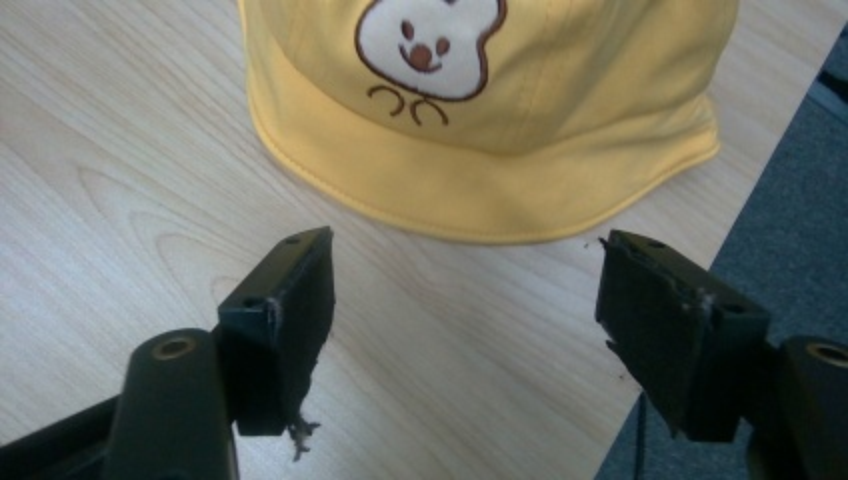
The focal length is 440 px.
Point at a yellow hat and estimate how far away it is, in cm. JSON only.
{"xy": [487, 119], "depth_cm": 14.6}
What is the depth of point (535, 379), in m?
0.181
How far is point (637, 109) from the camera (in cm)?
16.3
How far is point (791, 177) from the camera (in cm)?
96.3
